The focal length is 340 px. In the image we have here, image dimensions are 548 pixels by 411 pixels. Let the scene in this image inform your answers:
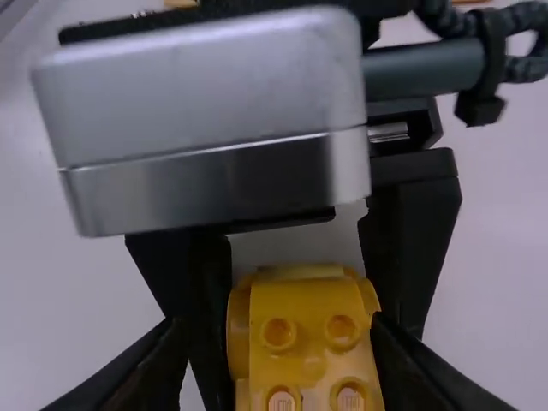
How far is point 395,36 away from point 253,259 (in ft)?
0.93

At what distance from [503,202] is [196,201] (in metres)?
0.20

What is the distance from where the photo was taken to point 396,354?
0.07 meters

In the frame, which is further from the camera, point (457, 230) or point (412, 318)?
point (457, 230)

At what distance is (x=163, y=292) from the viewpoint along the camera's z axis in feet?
0.34

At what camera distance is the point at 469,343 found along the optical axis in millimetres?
146

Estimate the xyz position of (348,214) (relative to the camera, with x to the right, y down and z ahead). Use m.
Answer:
(0.042, 0.003, 0.191)

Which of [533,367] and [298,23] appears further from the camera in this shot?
[533,367]

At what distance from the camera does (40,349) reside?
0.15 meters

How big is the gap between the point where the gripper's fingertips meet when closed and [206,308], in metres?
0.03

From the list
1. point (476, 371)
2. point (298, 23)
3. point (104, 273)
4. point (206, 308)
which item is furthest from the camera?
point (104, 273)

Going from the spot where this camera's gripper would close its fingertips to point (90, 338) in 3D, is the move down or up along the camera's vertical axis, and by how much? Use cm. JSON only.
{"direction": "down", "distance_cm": 2.4}

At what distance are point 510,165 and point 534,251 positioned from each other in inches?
2.61

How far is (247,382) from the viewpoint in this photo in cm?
10.6

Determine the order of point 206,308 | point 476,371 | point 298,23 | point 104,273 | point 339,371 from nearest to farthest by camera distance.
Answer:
point 298,23 → point 339,371 → point 206,308 → point 476,371 → point 104,273

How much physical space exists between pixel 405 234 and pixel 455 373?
0.152ft

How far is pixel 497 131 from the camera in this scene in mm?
237

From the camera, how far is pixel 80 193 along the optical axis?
0.06 m

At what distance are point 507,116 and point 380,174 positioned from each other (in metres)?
0.21

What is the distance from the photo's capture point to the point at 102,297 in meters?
0.16

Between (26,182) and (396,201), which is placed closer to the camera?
(396,201)

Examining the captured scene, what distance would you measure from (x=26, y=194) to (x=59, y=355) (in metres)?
0.11

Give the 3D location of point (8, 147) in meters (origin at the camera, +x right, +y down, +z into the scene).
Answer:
(-0.192, -0.045, 0.239)

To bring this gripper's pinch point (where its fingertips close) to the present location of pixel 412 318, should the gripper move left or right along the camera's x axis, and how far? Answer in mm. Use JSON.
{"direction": "right", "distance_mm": 45}

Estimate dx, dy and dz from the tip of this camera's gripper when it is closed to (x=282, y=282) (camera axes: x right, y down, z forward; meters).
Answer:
(0.002, -0.012, 0.010)

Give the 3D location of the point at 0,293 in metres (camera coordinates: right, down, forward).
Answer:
(-0.138, 0.042, 0.167)

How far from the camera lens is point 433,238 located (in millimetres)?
101
